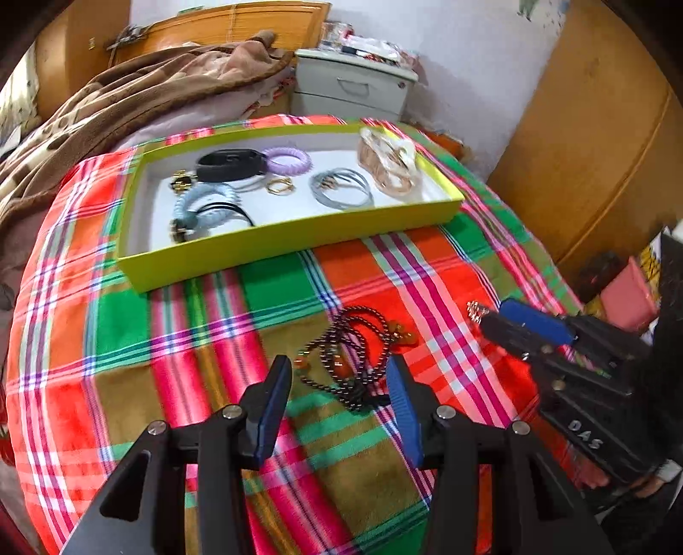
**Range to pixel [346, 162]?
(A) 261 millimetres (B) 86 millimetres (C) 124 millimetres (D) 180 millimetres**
(A)

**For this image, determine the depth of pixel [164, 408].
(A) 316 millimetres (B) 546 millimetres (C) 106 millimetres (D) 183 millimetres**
(C)

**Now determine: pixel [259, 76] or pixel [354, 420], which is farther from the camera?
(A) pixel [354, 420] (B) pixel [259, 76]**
(B)

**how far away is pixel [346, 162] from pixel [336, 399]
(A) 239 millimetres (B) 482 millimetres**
(A)

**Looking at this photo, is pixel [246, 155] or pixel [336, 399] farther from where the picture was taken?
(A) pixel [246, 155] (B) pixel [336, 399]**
(A)

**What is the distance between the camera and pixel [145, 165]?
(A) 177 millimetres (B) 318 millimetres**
(A)

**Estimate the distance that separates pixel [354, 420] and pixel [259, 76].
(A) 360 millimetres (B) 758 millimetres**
(B)

